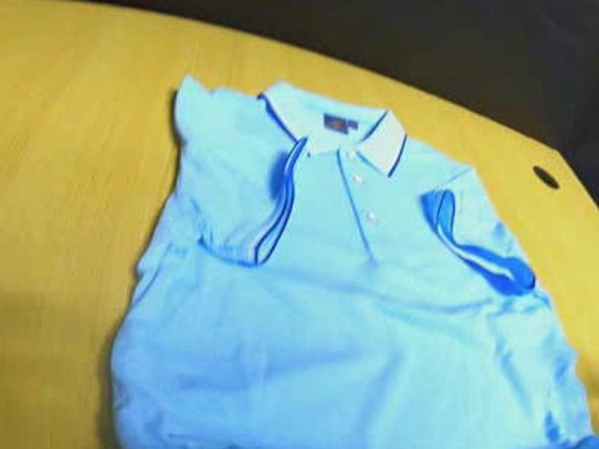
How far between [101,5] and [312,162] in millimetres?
387

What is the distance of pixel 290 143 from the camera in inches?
17.54

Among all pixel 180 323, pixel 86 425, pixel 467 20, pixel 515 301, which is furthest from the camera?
pixel 467 20

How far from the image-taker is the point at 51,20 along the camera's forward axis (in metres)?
0.474

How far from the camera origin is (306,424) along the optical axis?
0.810 feet

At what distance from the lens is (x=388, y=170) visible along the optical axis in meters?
0.484

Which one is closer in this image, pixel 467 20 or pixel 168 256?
pixel 168 256

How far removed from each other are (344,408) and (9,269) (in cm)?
22.9

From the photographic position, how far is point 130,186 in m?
0.342

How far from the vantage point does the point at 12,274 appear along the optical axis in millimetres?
254

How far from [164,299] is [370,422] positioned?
0.152 meters

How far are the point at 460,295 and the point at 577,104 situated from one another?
52.5 cm

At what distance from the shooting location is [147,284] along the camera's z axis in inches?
10.91

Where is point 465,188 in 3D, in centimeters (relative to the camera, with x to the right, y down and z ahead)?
(18.9, -5.1, 52.0)

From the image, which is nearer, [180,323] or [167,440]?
[167,440]

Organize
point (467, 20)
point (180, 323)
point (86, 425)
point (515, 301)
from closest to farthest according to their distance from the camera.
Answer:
point (86, 425) → point (180, 323) → point (515, 301) → point (467, 20)

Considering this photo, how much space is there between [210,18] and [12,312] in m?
0.475

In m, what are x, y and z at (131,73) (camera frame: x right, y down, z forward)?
(-0.175, -0.183, 0.455)

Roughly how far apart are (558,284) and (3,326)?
1.726ft

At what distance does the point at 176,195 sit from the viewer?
1.102 ft

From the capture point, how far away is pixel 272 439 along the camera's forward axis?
23.2 centimetres

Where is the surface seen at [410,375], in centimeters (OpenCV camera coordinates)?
(7.5, 11.5, 30.0)

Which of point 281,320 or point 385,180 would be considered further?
point 385,180
